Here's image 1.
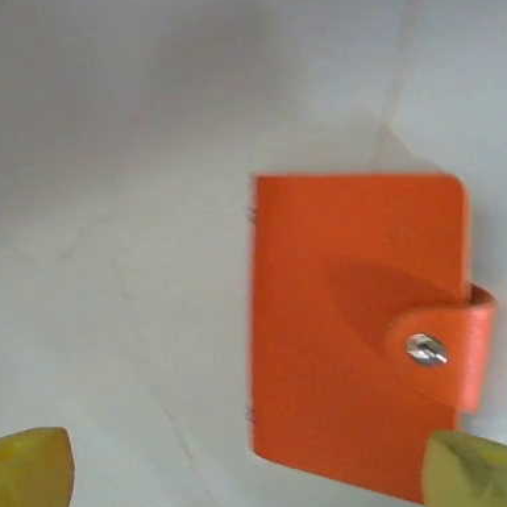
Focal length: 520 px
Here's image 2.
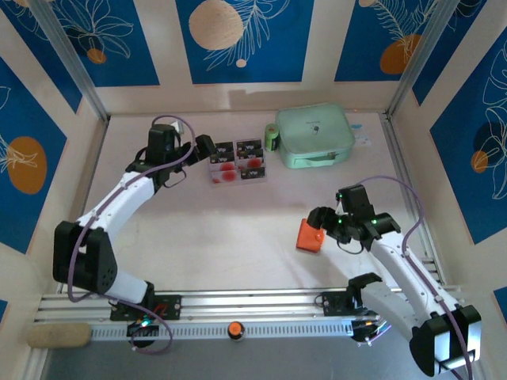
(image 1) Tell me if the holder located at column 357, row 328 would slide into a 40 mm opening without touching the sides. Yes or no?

No

